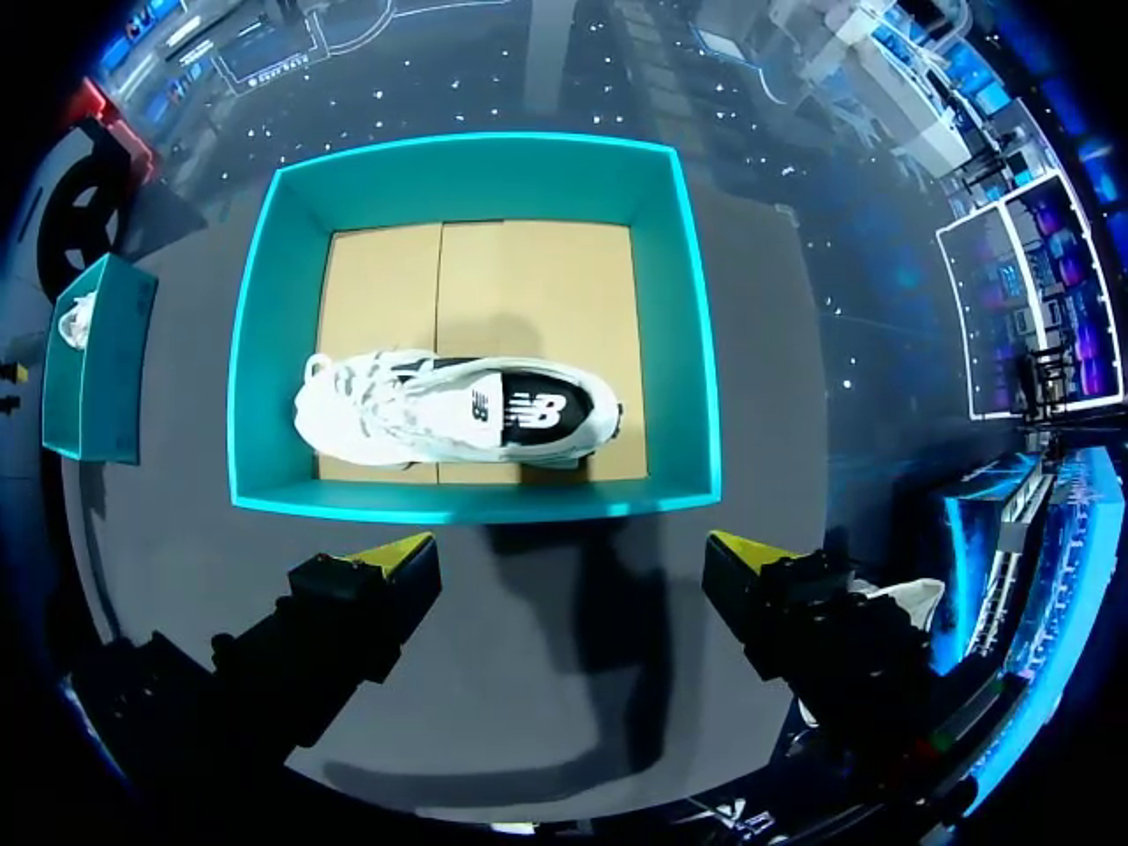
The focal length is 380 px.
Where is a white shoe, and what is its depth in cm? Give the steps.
Pixel: (457, 409)
Edges: (459, 358), (459, 462)
Size in the image = 462 − 358 = 104 px
True size ≈ 7.6 cm
Depth = focal length × true size / size in the image = 380 × 7.6 / 104 = 27.8 cm
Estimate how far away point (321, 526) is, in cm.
32.6
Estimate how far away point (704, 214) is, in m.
0.424
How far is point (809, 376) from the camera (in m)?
0.428
